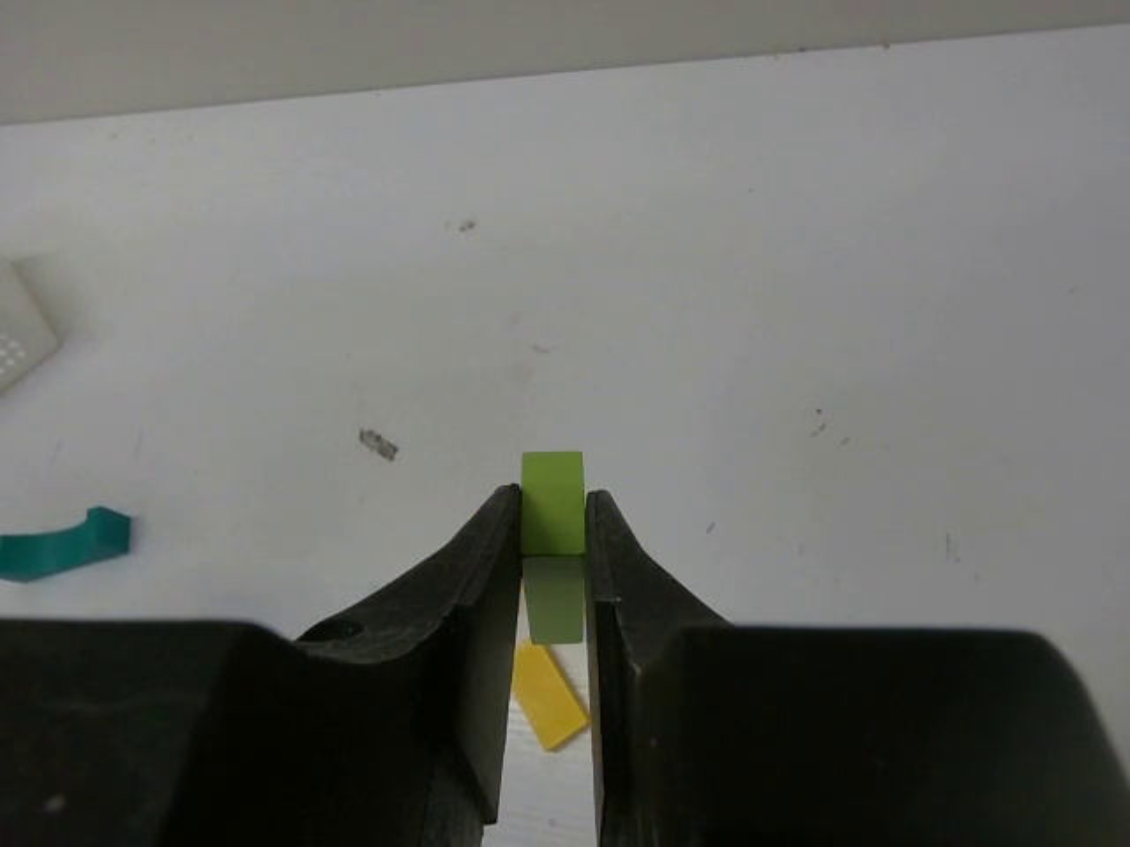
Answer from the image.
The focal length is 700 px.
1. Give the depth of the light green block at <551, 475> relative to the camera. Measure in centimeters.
The light green block at <551, 475> sits about 14 centimeters away.
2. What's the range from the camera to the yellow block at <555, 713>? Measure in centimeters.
It's roughly 33 centimeters from the lens.
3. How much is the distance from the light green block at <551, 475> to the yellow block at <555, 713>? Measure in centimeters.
Close to 23 centimeters.
